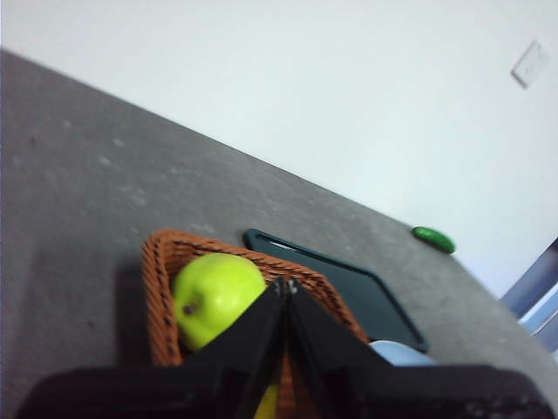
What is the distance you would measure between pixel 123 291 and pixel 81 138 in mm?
269

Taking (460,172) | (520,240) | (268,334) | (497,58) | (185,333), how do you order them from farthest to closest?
(520,240) > (460,172) > (497,58) > (185,333) > (268,334)

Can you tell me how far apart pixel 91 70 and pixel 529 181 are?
1.19 m

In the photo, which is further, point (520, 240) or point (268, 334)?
point (520, 240)

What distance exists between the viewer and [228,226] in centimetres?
52.4

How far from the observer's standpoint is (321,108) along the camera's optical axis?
2.794 feet

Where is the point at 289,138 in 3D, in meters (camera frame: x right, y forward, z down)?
(0.009, 0.867, -0.157)

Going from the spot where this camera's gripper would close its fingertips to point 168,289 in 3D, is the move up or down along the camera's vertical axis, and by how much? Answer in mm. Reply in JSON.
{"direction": "down", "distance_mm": 28}

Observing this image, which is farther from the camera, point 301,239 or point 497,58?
point 497,58

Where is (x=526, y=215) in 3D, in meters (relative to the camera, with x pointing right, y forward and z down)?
(0.774, 1.282, 0.016)

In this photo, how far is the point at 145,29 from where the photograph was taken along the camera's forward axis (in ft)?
2.14

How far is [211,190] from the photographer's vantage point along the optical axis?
591 millimetres

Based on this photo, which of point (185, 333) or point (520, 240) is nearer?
point (185, 333)

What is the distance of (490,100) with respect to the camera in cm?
98.1

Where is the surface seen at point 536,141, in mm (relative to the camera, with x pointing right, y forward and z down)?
(700, 1109, -190)

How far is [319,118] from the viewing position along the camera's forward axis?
863 mm

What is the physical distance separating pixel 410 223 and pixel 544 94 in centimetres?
46.9

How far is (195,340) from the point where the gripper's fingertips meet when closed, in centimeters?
15.2

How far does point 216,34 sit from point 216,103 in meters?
0.12

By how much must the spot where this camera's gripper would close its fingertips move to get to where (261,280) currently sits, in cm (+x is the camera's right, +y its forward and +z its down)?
(-1.8, 16.3, 2.6)

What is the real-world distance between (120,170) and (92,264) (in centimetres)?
19.0

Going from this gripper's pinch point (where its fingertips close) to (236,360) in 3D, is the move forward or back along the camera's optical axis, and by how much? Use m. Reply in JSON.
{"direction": "back", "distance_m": 0.053}

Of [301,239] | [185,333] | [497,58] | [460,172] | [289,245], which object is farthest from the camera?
[460,172]

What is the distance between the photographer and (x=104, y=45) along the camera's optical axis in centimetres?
64.7

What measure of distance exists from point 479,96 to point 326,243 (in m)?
0.59

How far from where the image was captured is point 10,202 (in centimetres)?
33.6

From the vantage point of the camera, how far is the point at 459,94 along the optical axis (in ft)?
3.10
